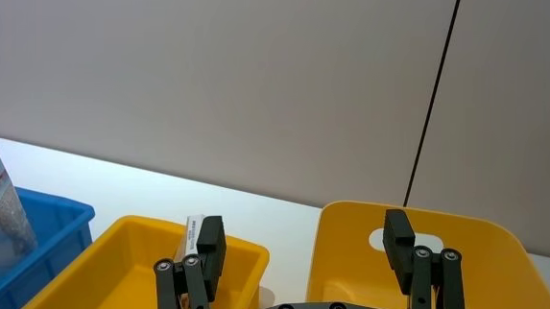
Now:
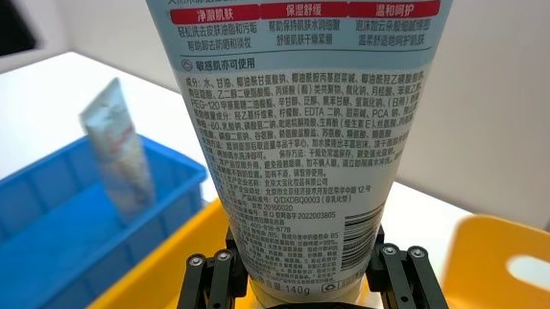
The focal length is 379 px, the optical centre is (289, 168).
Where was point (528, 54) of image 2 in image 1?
[355, 75]
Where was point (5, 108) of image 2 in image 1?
out of view
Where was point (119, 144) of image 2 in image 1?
out of view
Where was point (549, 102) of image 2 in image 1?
[378, 111]
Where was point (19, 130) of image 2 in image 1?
out of view
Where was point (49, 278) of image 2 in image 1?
out of view
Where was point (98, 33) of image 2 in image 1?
out of view
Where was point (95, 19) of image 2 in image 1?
out of view
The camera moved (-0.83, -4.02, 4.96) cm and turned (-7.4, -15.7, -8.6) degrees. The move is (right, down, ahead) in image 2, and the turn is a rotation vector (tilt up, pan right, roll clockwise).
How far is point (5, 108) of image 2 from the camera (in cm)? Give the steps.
Match in image 1: out of view, so can't triangulate
Depth by eye ≈ 63.0 cm
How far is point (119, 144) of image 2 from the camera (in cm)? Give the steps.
Match in image 1: out of view, so can't triangulate
Depth by eye ≈ 36.7 cm
